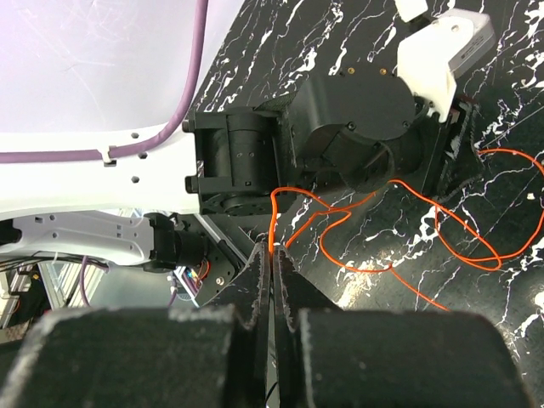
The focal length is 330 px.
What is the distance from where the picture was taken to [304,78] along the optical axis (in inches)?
20.91

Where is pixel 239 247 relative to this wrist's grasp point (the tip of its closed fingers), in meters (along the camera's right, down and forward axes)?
(-0.060, 0.049, 0.418)

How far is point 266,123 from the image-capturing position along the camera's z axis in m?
0.26

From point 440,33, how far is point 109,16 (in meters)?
0.58

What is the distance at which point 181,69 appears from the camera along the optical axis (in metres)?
0.72

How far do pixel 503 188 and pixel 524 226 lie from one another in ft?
0.14

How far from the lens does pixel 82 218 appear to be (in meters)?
0.38

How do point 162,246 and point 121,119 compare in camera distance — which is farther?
point 121,119

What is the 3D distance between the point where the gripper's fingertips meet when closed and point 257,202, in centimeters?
10.3

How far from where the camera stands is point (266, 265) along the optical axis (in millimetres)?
113

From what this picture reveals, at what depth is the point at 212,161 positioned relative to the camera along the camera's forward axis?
0.24 metres

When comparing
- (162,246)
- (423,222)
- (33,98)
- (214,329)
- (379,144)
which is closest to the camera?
(214,329)

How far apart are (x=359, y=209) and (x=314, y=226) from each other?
7.0 cm

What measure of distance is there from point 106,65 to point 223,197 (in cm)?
54.6

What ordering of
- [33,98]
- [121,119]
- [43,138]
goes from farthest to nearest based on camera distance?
[121,119] → [33,98] → [43,138]

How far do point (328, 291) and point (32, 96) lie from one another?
0.61 m

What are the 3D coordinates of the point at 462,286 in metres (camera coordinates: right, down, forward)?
(0.202, 0.086, 0.356)

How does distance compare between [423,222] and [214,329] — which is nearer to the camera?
[214,329]

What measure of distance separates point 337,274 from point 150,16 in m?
0.58

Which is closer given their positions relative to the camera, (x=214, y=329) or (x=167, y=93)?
(x=214, y=329)

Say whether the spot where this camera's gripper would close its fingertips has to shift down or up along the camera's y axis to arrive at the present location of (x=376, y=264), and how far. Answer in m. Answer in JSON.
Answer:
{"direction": "down", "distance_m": 0.052}

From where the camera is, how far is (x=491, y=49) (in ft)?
1.22

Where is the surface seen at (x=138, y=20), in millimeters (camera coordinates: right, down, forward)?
(-256, -350, 618)

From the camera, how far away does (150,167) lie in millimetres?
234

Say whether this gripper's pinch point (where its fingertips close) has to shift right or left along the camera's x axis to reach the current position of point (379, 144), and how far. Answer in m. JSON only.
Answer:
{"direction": "right", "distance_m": 0.065}

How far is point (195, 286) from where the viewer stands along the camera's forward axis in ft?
2.01

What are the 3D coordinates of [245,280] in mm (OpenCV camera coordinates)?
(-9, 22, 100)
